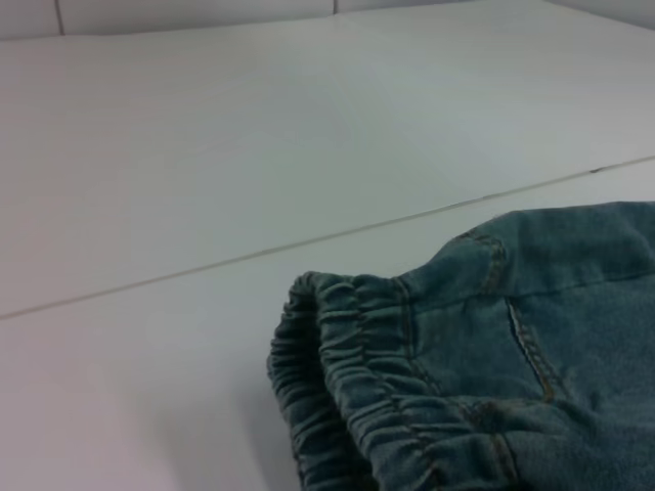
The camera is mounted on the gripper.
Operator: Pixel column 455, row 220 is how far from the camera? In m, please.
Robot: approximately 0.436 m
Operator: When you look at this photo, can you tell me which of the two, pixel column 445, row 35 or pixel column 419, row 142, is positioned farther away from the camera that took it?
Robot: pixel column 445, row 35
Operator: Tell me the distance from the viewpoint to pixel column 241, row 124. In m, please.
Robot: approximately 0.576 m
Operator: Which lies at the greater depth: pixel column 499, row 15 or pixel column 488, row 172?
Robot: pixel column 499, row 15
